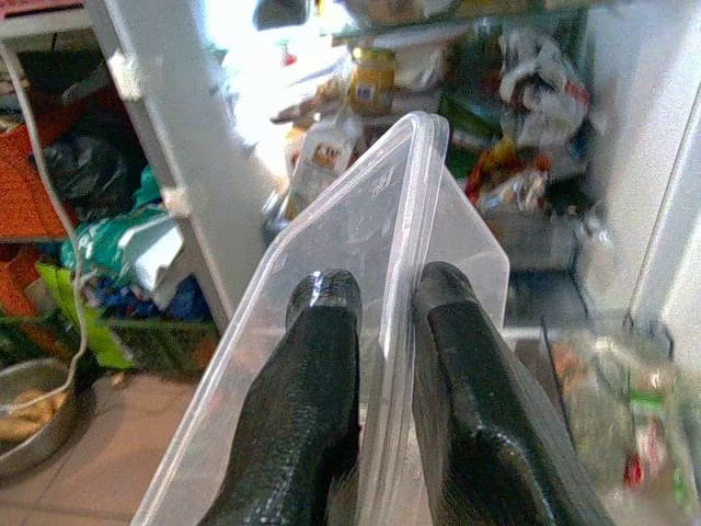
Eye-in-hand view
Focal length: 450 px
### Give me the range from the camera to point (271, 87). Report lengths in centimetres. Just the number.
58.2

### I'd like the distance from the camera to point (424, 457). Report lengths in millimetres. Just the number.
75

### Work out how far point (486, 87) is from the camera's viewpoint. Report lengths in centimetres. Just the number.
61.3

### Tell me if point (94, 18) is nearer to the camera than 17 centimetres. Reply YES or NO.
NO

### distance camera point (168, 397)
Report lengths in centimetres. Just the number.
100.3

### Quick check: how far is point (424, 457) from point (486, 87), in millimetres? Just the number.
627

